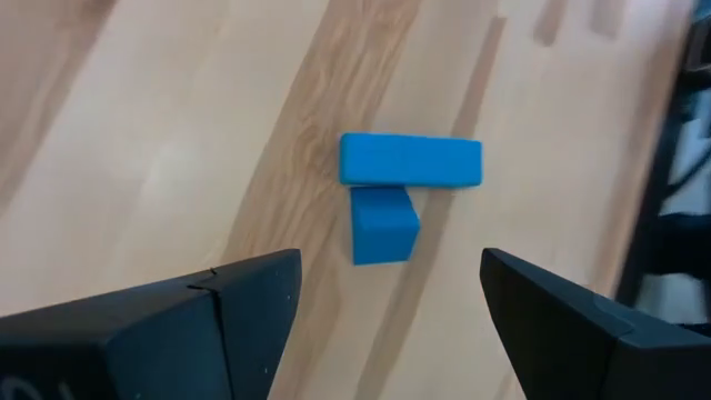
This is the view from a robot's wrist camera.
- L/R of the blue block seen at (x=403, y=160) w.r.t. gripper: right
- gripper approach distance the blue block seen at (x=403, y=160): 3 in
